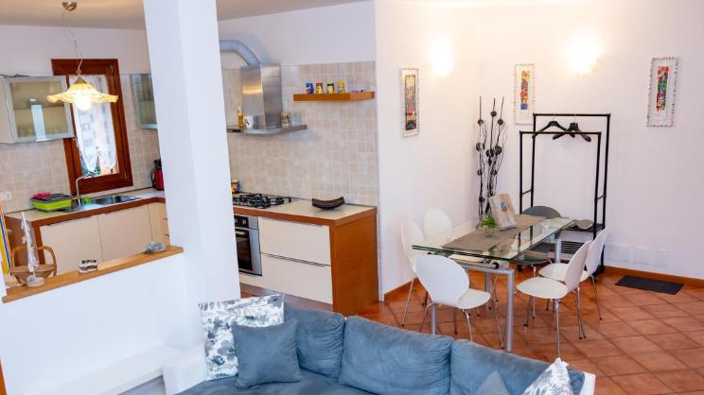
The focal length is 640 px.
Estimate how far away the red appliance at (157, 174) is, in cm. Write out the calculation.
Endpoints: (155, 159), (158, 190)
Physical size ≈ 35.3 cm
Size in pixels = √((158 − 155)² + (190 − 159)²) = 31 px
Distance from the camera = focal length × physical size / size in pixels = 640 × 35.3 / 31 = 728.8 cm
